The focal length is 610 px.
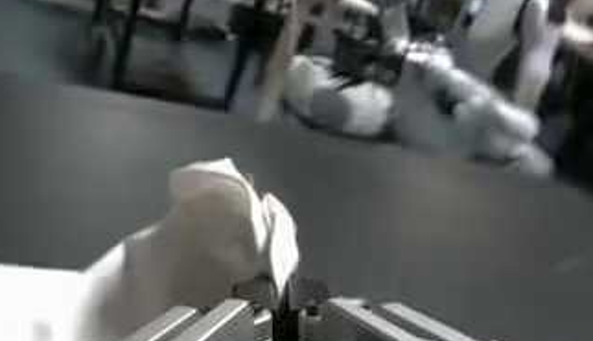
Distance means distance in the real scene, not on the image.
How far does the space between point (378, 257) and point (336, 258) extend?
4.7 centimetres

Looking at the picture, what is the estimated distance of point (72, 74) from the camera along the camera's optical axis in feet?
8.456

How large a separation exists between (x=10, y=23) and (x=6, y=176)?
109.79 inches

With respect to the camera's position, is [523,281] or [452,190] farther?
[452,190]

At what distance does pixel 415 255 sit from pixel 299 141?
7.57 inches

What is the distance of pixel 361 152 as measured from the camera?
0.715 meters

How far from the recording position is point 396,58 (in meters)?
1.769

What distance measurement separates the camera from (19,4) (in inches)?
121.49

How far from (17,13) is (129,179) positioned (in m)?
2.916

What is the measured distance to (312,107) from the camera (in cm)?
297.2

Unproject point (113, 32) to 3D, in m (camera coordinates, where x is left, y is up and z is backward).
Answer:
(0.959, 0.720, -3.075)

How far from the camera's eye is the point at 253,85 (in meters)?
3.358

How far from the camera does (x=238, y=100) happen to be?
10.165ft

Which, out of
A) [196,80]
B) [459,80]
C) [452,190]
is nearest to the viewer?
[452,190]

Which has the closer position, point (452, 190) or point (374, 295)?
point (374, 295)

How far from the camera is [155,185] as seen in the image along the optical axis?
488 mm

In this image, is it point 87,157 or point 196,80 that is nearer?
point 87,157

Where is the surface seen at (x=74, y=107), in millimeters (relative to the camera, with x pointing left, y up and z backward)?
(208, 58, -550)

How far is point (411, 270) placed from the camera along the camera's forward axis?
52.9 centimetres

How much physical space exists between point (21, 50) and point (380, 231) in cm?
249.5

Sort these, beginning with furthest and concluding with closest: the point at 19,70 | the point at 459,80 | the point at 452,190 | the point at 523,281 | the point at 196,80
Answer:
1. the point at 196,80
2. the point at 19,70
3. the point at 459,80
4. the point at 452,190
5. the point at 523,281

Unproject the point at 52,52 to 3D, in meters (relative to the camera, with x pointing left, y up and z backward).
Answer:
(1.134, 0.546, -2.715)

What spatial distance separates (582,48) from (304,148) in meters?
3.516
